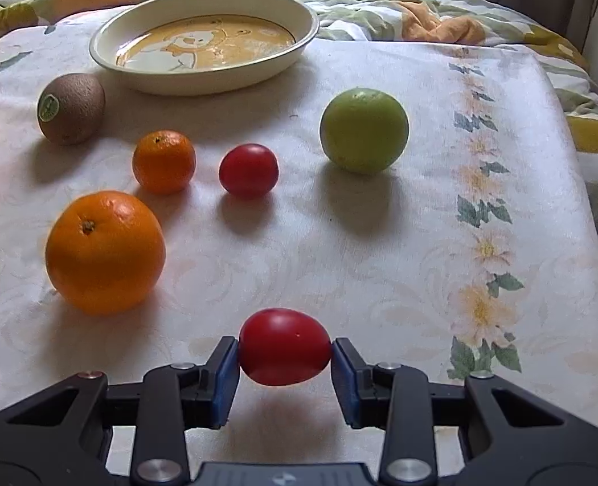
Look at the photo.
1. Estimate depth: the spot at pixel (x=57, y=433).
0.059 m from the camera.
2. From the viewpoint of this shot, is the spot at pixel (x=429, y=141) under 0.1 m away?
No
